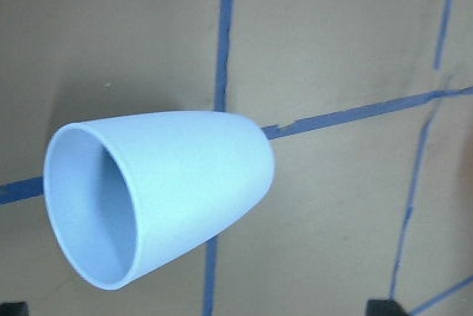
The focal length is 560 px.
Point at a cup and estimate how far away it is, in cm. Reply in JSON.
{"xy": [139, 187], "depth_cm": 23.1}
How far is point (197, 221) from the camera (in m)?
0.255
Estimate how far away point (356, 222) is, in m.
0.471
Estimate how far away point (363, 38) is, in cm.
40.4
